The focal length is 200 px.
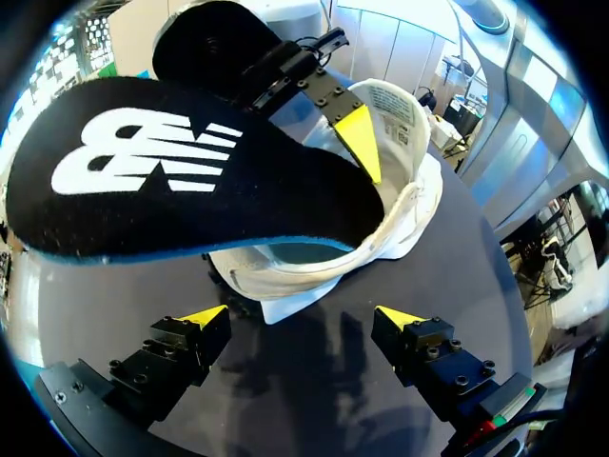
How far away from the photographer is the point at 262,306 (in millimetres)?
160

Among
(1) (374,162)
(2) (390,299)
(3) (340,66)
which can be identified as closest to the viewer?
(1) (374,162)

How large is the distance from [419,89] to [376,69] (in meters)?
0.622

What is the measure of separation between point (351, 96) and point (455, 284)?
240 mm

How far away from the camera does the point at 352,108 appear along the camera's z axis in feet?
0.283

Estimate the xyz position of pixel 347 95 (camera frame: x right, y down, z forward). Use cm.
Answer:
(2.4, -7.3, 8.7)

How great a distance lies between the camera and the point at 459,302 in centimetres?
18.2

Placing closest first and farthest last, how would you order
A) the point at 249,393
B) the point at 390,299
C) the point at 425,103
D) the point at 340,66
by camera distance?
the point at 249,393 → the point at 390,299 → the point at 340,66 → the point at 425,103

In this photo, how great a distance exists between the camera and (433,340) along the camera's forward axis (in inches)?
2.41

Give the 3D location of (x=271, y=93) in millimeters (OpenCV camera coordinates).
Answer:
(-21, -95, 113)

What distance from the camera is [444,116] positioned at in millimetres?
1661

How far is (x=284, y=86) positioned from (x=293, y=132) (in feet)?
0.714

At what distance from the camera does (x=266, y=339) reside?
163 millimetres

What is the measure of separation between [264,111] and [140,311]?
0.235m

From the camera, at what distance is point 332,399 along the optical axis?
136mm

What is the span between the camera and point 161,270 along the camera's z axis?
18.5cm

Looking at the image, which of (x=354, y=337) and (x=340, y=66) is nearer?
(x=354, y=337)

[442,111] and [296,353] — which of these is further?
[442,111]

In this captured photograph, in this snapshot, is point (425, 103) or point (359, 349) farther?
point (425, 103)

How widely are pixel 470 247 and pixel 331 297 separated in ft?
0.749

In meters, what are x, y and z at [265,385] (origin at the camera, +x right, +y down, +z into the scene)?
(-0.033, 0.136, 0.140)

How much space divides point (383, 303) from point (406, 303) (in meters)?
0.028

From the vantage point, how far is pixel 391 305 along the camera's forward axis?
7.19 inches
